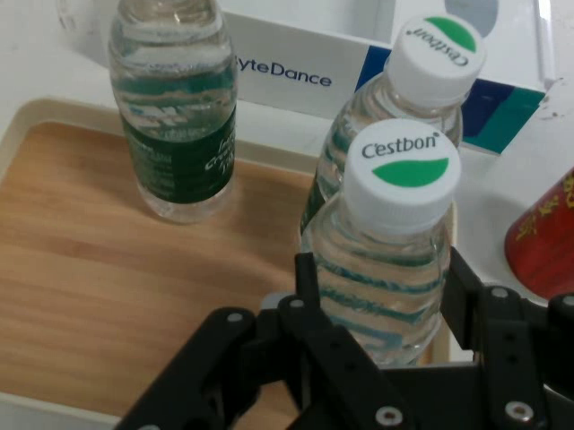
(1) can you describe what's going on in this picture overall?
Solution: a black gripper reaches in from the bottom, with its fingers on either side of a clear cestbon water bottle. two more water bottles stand nearby, around a tray with a wood-look surface and a pale rim. behind them is a white box with bytedance printed on it, and part of a red can shows at the right edge.
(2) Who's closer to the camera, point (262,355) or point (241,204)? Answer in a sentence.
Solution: Between point (262,355) and point (241,204), the one more in the foreground is point (262,355).
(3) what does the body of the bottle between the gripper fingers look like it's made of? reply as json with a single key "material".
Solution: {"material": "clear plastic"}
